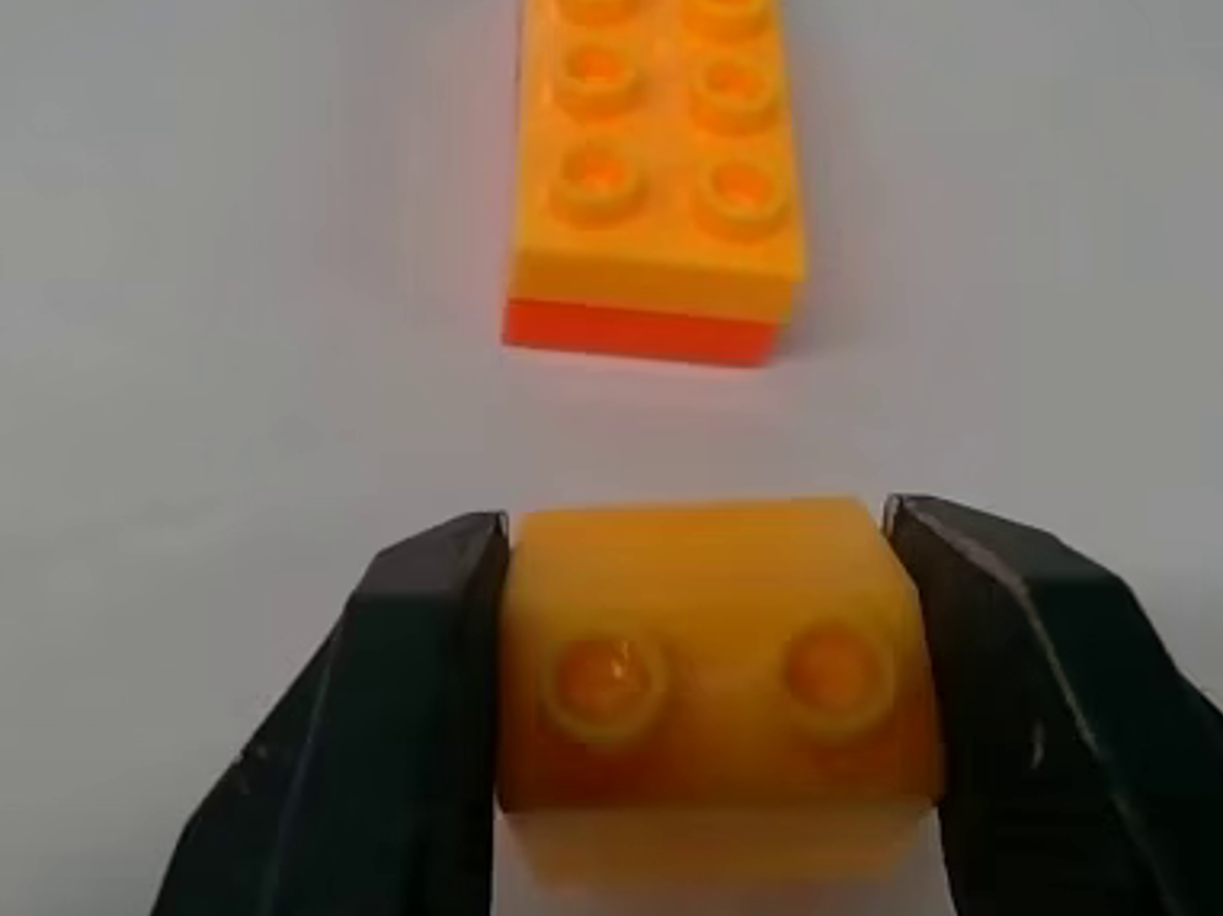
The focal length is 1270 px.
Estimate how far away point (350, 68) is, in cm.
16.7
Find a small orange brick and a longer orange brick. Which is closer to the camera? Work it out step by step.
Small orange brick: pixel (712, 693), depth ≈ 8.2 cm
Longer orange brick: pixel (651, 110), depth ≈ 14.5 cm
Compare the depths: 8.2 < 14.5
Closer: small orange brick
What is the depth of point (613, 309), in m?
0.141
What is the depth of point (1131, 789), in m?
0.061
